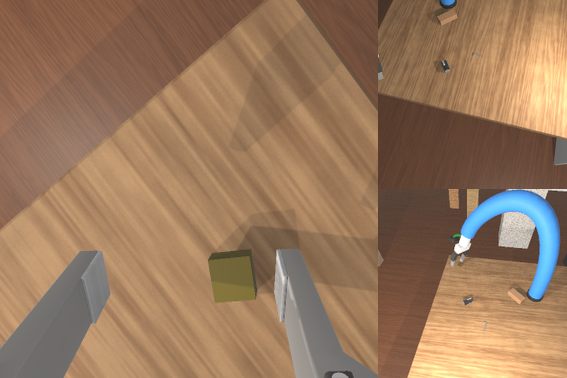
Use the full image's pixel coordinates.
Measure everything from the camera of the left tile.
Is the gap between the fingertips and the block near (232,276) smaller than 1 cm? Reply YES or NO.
NO

